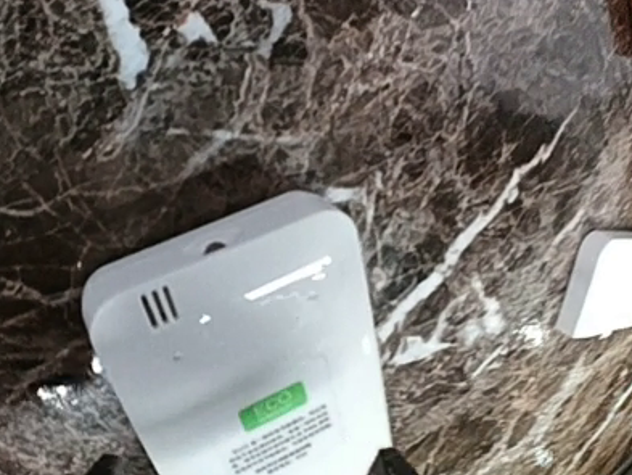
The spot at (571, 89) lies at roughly 15.3 cm from the camera.
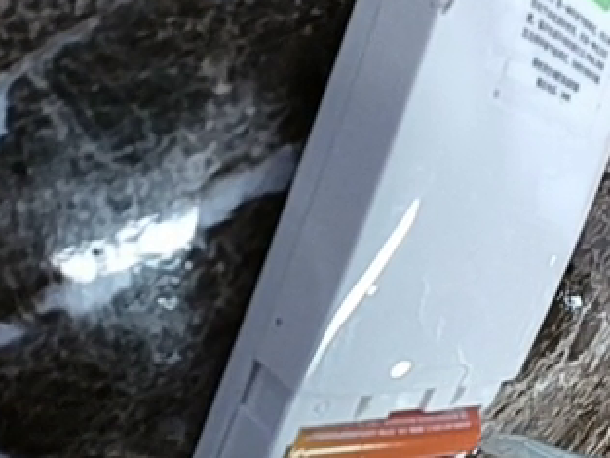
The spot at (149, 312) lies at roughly 8.2 cm from the camera.
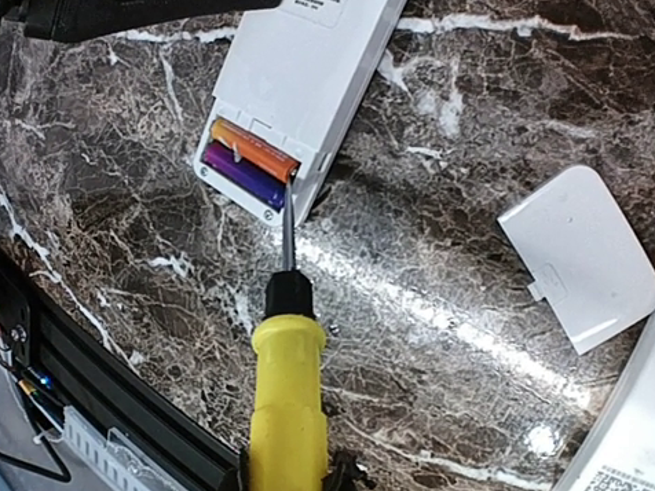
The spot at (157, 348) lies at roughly 24.5 cm from the camera.
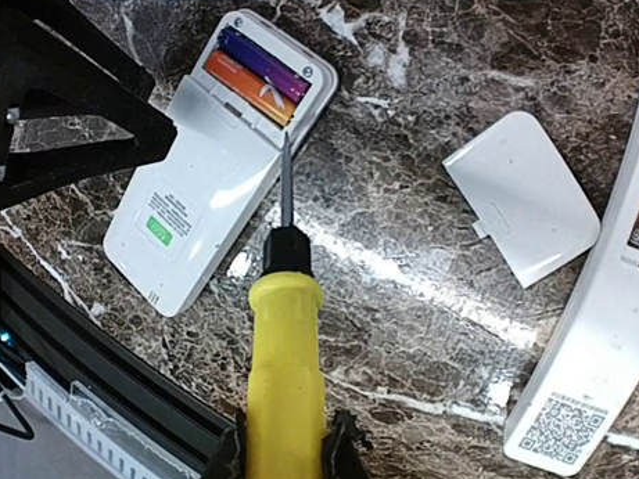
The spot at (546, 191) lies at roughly 14.6 cm from the camera.
